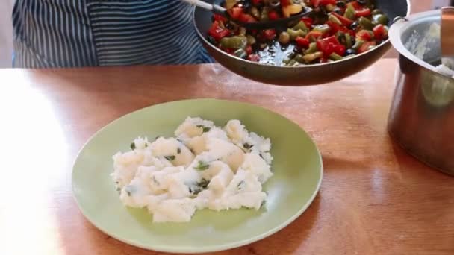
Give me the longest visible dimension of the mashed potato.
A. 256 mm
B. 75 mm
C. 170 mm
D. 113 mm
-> C
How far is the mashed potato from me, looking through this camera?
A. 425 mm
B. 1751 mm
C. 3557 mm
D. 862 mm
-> D
